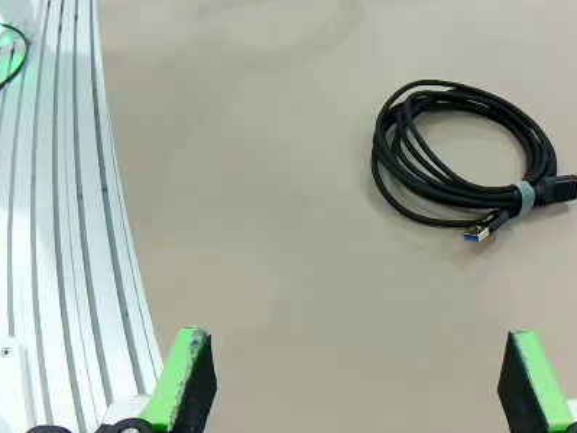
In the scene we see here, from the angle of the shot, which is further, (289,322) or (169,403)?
(289,322)

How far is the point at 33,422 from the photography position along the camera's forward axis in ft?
1.286

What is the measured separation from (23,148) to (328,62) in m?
0.424

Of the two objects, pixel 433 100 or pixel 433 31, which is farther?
pixel 433 31

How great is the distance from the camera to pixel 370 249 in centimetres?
31.9

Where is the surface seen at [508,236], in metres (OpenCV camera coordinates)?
(0.141, 0.014, 0.318)

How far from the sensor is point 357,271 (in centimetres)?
30.9

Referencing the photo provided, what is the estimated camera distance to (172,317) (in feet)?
0.971

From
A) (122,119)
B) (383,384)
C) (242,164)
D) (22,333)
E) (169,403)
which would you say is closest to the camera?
(169,403)

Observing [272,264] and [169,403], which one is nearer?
[169,403]

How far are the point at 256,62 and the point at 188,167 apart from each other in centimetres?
13.6

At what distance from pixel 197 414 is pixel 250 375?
16.0cm

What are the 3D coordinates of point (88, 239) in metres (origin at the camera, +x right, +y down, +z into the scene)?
(-0.209, 0.025, 0.524)

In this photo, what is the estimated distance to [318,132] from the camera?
39.1 centimetres

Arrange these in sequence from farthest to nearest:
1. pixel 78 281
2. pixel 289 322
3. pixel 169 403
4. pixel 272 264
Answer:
pixel 78 281, pixel 272 264, pixel 289 322, pixel 169 403

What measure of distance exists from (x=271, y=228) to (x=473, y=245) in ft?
0.423

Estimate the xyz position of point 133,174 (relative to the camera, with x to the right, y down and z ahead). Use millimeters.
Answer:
(-113, -30, 372)

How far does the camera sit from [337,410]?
0.256m

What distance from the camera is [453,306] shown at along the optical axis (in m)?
0.289

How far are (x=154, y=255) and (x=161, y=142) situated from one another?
0.106 m

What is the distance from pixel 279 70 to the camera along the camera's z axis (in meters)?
0.446

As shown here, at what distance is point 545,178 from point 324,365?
189mm

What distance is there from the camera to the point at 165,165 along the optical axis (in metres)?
0.376
